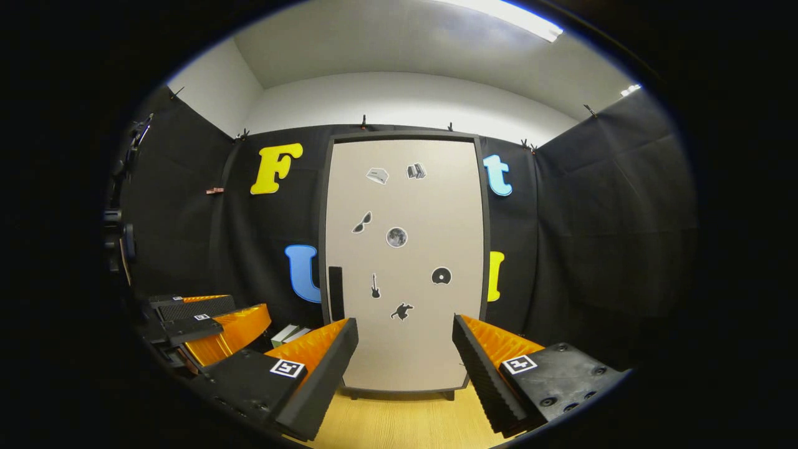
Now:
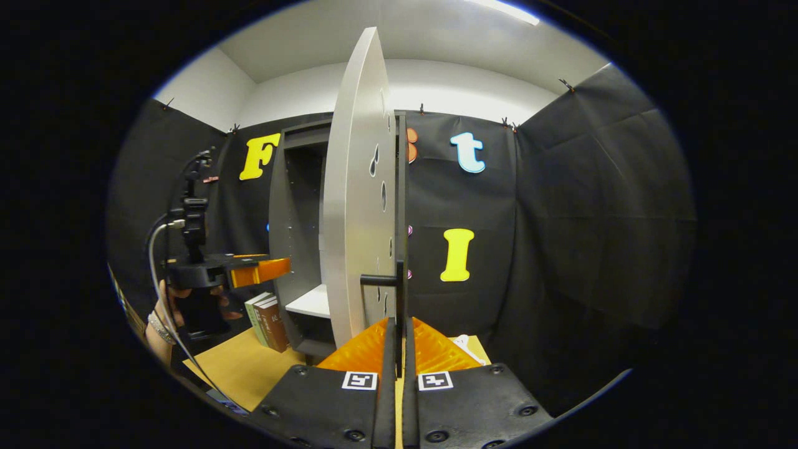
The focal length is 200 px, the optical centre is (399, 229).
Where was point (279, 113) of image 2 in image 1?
[295, 122]
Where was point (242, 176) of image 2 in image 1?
[253, 189]
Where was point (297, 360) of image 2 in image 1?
hidden
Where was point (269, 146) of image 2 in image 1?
[287, 157]
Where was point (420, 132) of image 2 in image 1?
hidden
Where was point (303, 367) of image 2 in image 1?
on the gripper
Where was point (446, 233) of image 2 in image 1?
hidden
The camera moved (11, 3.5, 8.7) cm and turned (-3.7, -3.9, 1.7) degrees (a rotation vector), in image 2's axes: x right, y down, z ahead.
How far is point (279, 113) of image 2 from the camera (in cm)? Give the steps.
Same point in image 1: (295, 122)
Lens distortion: too large to triangulate
Estimated depth ≈ 86.0 cm
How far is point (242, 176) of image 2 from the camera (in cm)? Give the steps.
Same point in image 1: (253, 189)
Lens distortion: too large to triangulate
Estimated depth ≈ 75.8 cm
